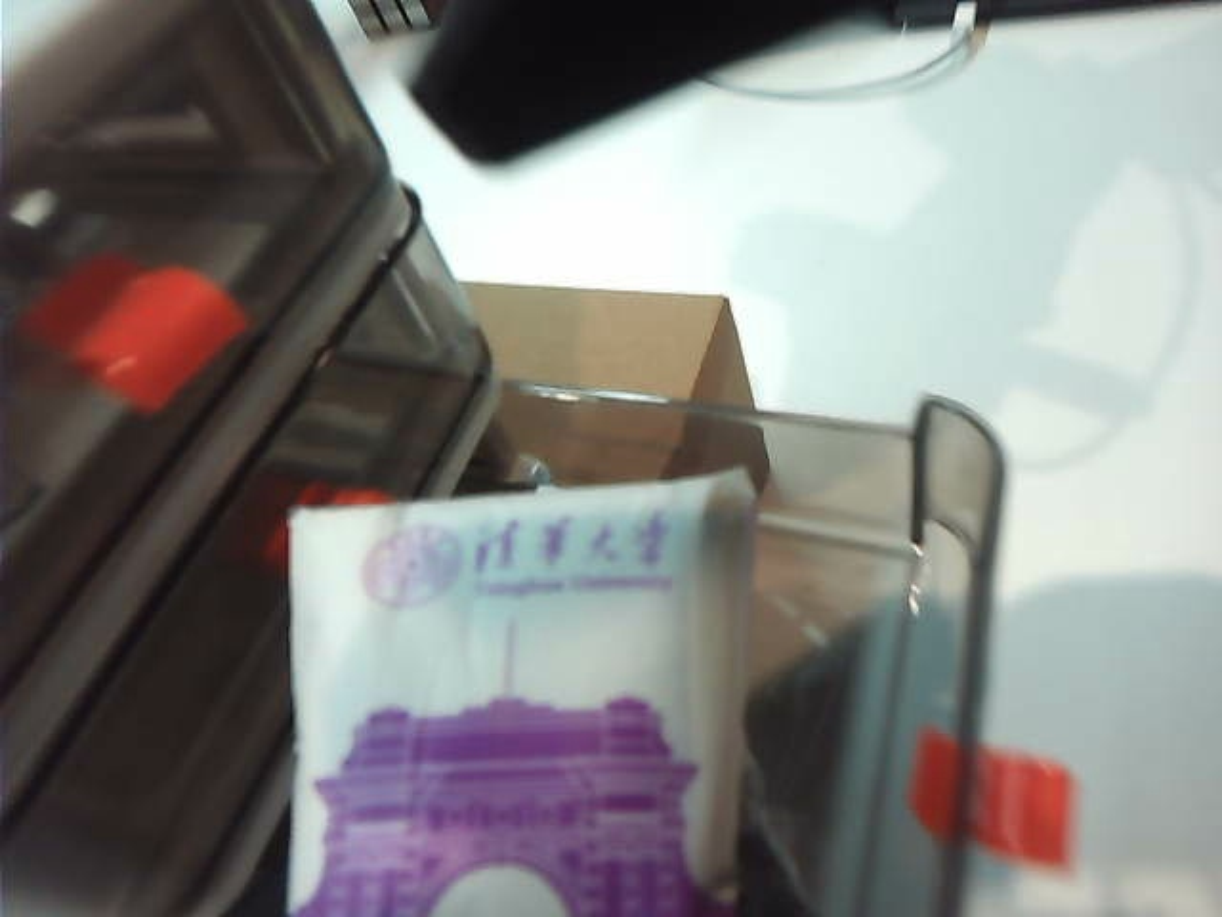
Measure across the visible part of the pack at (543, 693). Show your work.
Physical size ~ 4.4 cm
Endpoints: (296, 693), (741, 693)
Size in pixels = 741 - 296 = 445 px
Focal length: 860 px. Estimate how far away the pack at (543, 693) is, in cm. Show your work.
Depth = focal length * physical size / size in pixels = 860 * 4.4 / 445 = 8.5 cm
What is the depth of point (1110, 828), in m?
0.24
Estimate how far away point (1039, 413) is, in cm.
31.9
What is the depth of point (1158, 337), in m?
0.33
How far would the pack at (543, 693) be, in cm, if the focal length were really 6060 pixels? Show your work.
Depth = focal length * physical size / size in pixels = 6060 * 4.4 / 445 = 59.9 cm
